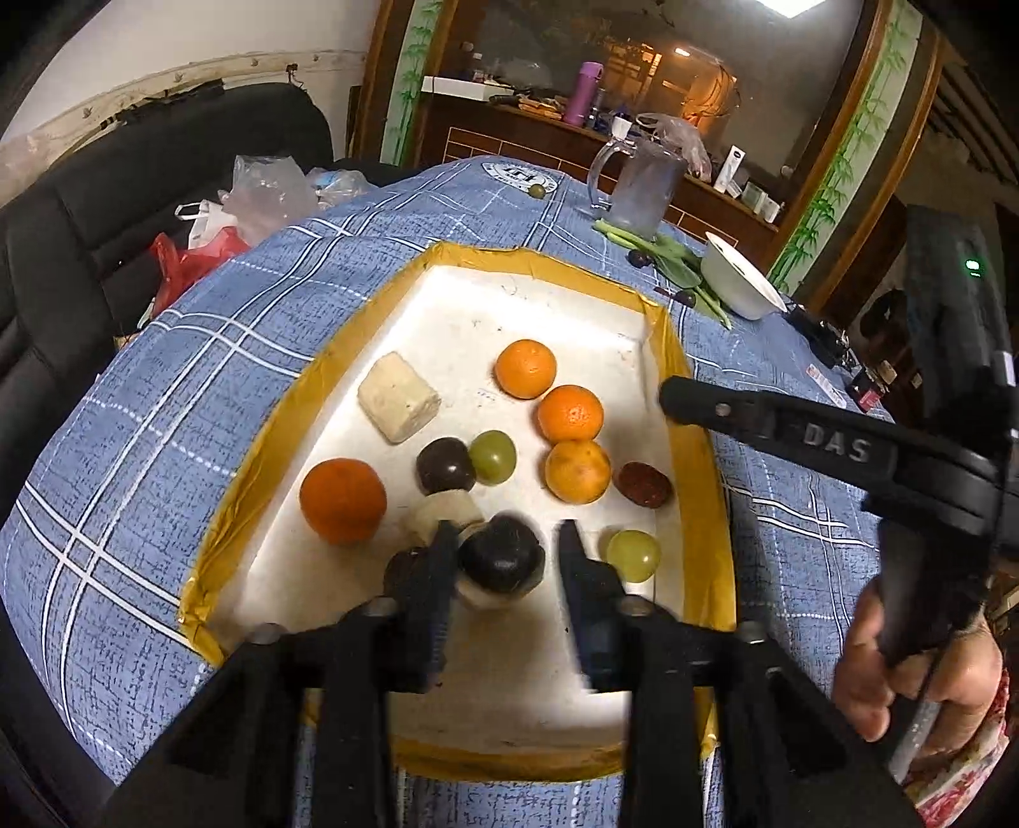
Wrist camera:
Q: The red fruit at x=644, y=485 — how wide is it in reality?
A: The span of the red fruit at x=644, y=485 from edge to edge is 0.8 in.
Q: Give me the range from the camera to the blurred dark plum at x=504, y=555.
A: From the look of it, the blurred dark plum at x=504, y=555 is 4.4 in from the camera.
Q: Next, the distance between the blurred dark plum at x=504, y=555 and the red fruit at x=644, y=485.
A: distance from the blurred dark plum at x=504, y=555 to the red fruit at x=644, y=485 is roughly 4.4 in
